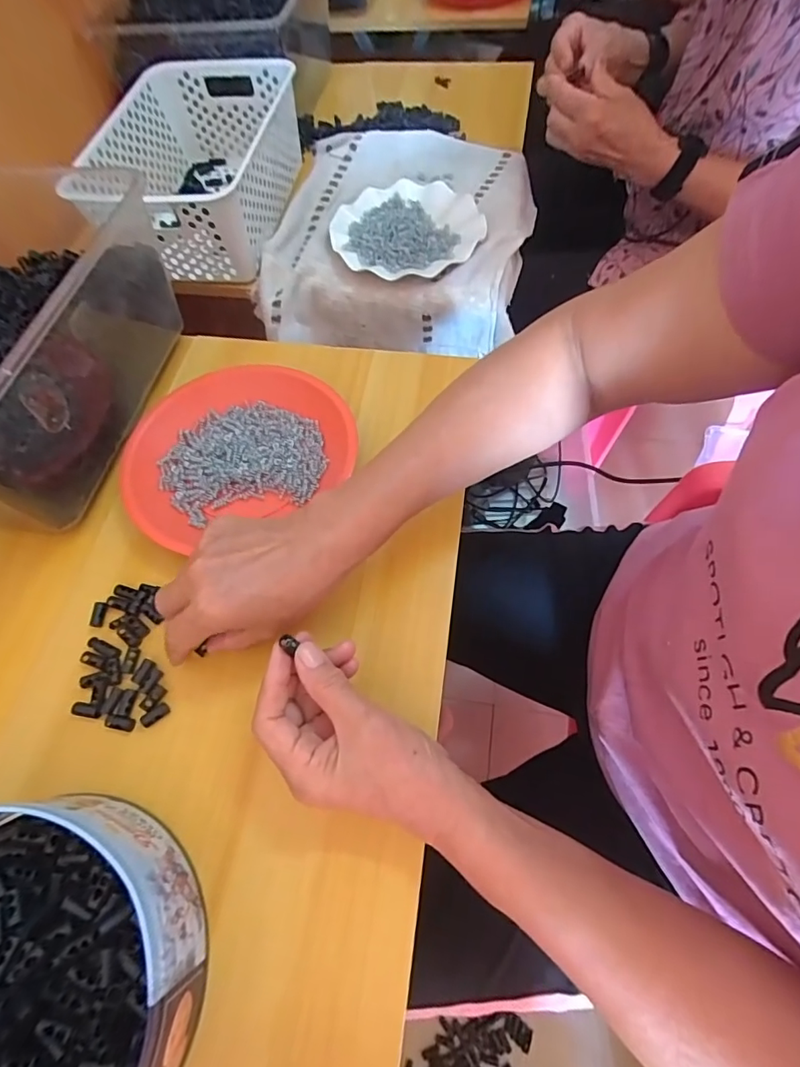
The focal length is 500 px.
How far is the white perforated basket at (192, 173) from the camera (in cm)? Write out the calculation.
Edge pixels: (74, 164), (301, 164)
Physical span ≈ 29.6 cm
Apparent span = 301 - 74 = 227 px
Depth = focal length · physical span / apparent span = 500 · 29.6 / 227 = 65.2 cm
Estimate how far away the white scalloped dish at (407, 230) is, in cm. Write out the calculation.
Edge pixels: (328, 235), (487, 224)
Physical span ≈ 19.7 cm
Apparent span = √((487 - 328)² + (235 - 224)²) = 159 px
Depth = focal length · physical span / apparent span = 500 · 19.7 / 159 = 61.9 cm
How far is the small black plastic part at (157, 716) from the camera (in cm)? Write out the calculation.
Edge pixels: (140, 724), (168, 705)
Physical span ≈ 2.4 cm
Apparent span = √((168 - 140)² + (724 - 705)²) = 34 px
Depth = focal length · physical span / apparent span = 500 · 2.4 / 34 = 35.3 cm
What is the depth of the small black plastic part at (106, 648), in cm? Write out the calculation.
Edge pixels: (88, 640), (119, 656)
Physical span ≈ 2.6 cm
Apparent span = √((119 - 88)² + (656 - 640)²) = 35 px
Depth = focal length · physical span / apparent span = 500 · 2.6 / 35 = 37.1 cm
